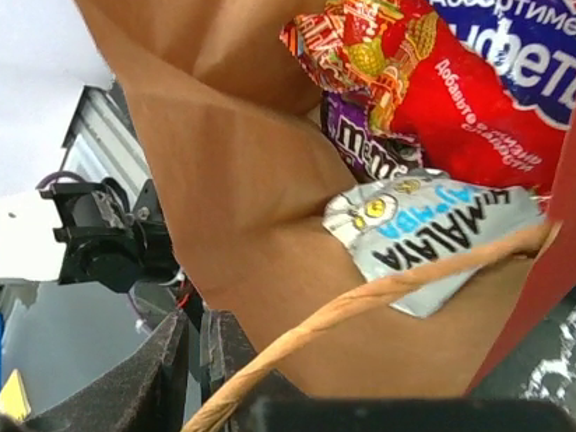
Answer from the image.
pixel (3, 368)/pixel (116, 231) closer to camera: pixel (116, 231)
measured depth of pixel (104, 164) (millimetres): 689
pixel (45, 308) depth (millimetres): 764
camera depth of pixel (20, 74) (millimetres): 656
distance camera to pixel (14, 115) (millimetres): 682
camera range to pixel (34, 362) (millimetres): 774
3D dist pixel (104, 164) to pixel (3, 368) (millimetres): 431
